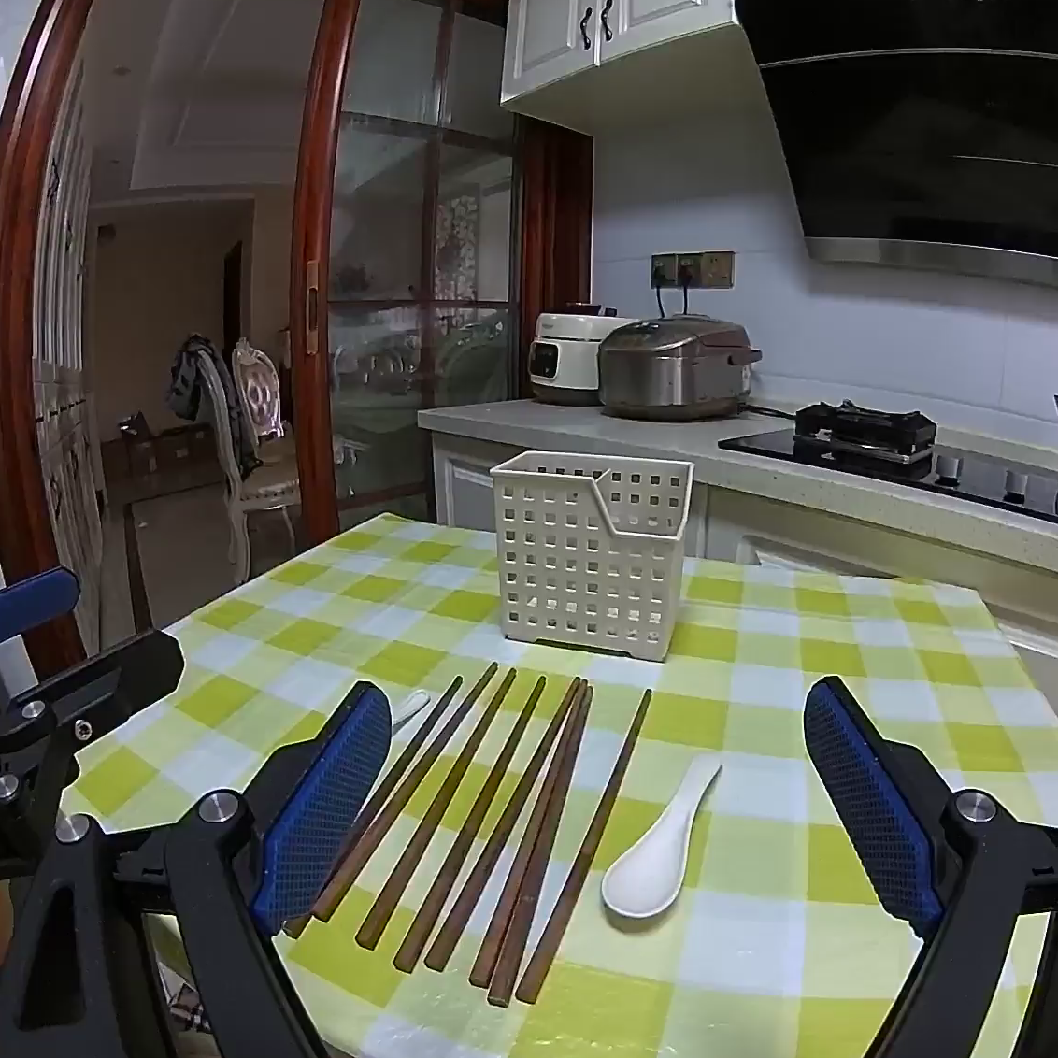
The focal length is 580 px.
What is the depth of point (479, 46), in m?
1.210
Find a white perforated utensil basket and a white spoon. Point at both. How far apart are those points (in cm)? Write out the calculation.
White perforated utensil basket: at (586, 528), depth ~ 43.2 cm
White spoon: at (643, 882), depth ~ 23.7 cm
Gap in the image plane ~ 17.2 cm
Depth gap = 43.2 - 23.7 = 19.5 cm
Distance = sqrt(gap in the image plane**2 + depth gap**2) = sqrt(17.2**2 + 19.5**2) = 26.0 cm
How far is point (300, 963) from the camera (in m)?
0.184
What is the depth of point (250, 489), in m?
2.089
